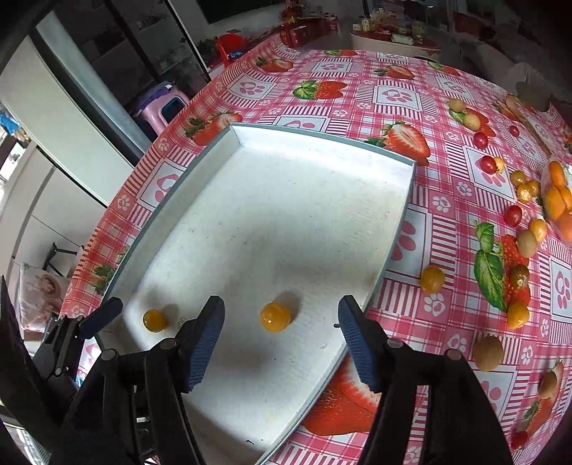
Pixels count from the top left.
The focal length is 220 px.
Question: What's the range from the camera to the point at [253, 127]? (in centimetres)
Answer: It's about 22.2 cm away.

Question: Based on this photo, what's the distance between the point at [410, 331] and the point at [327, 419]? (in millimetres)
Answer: roughly 88 mm

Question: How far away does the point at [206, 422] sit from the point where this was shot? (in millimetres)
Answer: Around 130 mm.

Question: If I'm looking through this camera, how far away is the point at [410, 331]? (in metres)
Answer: It's 0.131 m away.

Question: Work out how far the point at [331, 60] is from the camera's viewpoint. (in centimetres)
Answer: Around 34.7 cm.

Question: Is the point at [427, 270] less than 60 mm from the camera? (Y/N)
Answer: N

